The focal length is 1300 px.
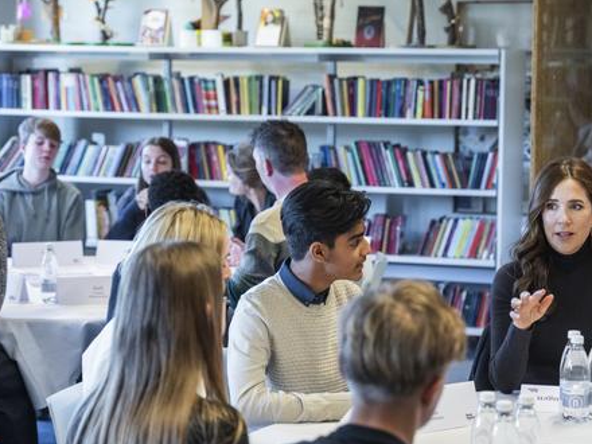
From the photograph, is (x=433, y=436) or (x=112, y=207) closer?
(x=433, y=436)

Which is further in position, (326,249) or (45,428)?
(45,428)

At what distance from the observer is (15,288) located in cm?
532

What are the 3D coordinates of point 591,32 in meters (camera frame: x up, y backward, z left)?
(0.96, -6.67, -1.51)

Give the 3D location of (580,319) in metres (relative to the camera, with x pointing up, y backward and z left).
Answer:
(-0.29, -3.86, -0.84)

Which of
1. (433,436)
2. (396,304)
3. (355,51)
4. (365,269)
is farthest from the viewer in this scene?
(355,51)

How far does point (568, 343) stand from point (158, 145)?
326cm

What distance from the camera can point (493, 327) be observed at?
3855 millimetres

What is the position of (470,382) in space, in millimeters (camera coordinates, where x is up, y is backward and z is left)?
(-411, -3333, -446)

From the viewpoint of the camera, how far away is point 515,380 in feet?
12.0

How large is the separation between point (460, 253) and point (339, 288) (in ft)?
14.0

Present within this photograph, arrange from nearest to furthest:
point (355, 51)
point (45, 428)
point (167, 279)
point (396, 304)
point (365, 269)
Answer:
point (396, 304)
point (167, 279)
point (365, 269)
point (45, 428)
point (355, 51)

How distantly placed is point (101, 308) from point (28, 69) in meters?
3.91

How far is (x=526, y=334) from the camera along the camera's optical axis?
364cm

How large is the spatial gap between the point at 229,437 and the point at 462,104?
216 inches

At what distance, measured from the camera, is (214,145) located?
8153mm

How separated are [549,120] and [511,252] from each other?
8.44 ft

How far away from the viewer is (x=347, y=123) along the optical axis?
7.91 metres

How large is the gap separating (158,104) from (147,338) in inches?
235

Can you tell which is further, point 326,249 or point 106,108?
point 106,108

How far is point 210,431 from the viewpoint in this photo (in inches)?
93.3

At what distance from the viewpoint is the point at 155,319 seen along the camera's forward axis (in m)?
2.36

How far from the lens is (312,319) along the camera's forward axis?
3456 mm
